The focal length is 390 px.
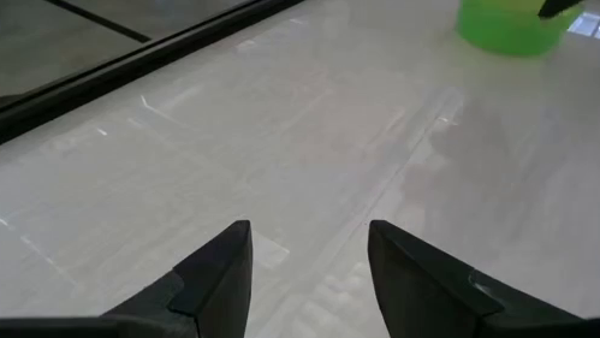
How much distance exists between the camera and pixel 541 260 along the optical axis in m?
0.30

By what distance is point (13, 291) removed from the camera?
242mm

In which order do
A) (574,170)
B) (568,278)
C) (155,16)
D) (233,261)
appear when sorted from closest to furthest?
(233,261) < (568,278) < (574,170) < (155,16)

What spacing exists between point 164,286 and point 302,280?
0.21 meters

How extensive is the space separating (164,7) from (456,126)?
2241 mm

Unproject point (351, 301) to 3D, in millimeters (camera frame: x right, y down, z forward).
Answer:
(34, 88, 260)

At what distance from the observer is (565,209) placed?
0.34 metres

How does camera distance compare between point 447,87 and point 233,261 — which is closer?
point 233,261

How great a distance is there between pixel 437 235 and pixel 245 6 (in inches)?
17.45

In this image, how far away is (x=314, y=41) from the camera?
1.837ft

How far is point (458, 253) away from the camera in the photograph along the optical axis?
0.973 ft

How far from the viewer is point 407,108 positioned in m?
0.44

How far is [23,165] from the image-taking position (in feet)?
1.08

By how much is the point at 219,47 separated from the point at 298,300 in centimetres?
38.6

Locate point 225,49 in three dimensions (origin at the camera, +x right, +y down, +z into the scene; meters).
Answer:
(-0.102, -0.161, 0.523)

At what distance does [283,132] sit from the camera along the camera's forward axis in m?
0.39

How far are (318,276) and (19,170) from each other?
0.27m

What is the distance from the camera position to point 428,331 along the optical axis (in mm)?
73

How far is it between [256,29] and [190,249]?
404mm

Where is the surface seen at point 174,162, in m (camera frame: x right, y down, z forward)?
(-0.114, -0.005, 0.346)

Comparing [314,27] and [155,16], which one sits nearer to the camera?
[314,27]

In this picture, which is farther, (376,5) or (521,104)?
(376,5)

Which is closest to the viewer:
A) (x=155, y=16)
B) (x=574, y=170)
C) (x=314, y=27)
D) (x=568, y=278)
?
(x=568, y=278)
